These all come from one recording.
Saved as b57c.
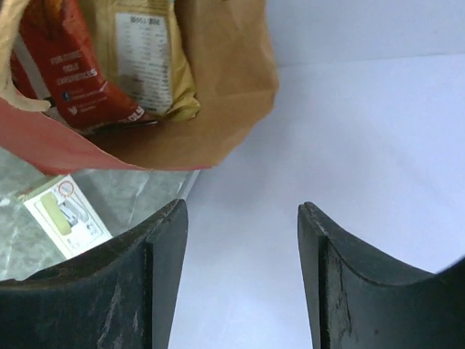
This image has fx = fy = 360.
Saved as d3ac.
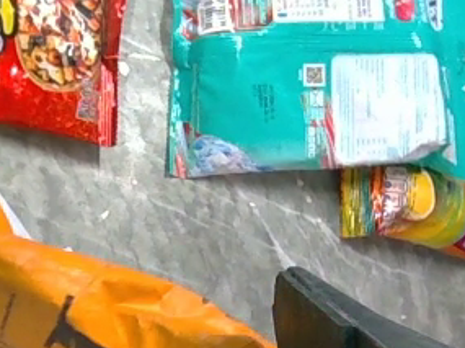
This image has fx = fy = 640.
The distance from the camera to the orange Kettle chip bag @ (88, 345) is 155 millimetres.
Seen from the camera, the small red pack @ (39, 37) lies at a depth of 311 millimetres.
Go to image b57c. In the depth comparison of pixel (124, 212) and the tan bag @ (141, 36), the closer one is the tan bag @ (141, 36).
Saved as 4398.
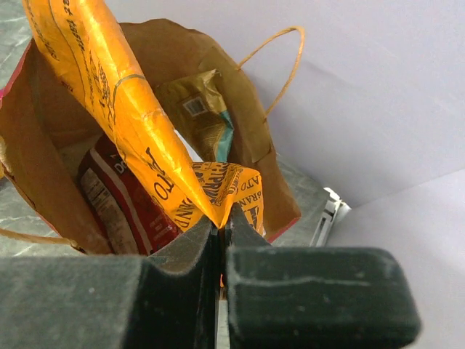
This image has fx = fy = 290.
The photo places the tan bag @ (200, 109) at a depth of 382 millimetres.
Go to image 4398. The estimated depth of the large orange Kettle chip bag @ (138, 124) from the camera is 114 millimetres.
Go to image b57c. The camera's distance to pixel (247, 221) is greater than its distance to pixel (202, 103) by 148 millimetres.
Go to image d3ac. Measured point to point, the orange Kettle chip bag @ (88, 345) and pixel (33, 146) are 188 millimetres apart.
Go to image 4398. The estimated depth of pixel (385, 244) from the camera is 427 millimetres.
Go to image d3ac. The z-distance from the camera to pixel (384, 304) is 383 millimetres.
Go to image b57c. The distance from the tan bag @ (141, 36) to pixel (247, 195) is 273 millimetres.
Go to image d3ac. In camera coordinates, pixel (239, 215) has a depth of 360 millimetres.
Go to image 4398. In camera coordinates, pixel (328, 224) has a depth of 590 millimetres.
